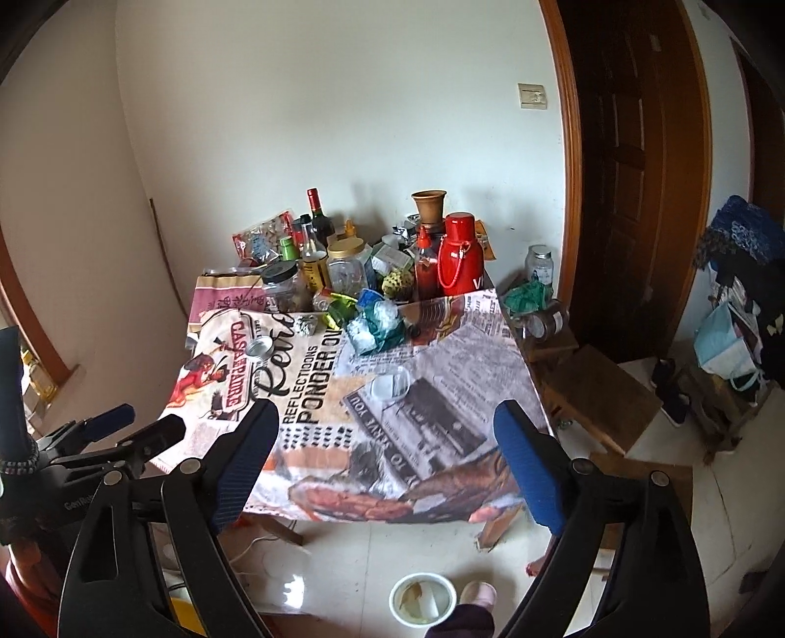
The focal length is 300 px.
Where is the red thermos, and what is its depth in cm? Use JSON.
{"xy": [461, 255], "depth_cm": 60.3}
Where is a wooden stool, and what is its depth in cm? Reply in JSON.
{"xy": [599, 393], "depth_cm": 69.0}
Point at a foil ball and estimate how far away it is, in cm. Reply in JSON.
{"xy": [305, 324], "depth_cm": 66.4}
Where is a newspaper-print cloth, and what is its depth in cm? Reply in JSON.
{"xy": [314, 393], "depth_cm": 53.1}
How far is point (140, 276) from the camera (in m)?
0.87
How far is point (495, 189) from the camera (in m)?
0.84
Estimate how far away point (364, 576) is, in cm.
76.8
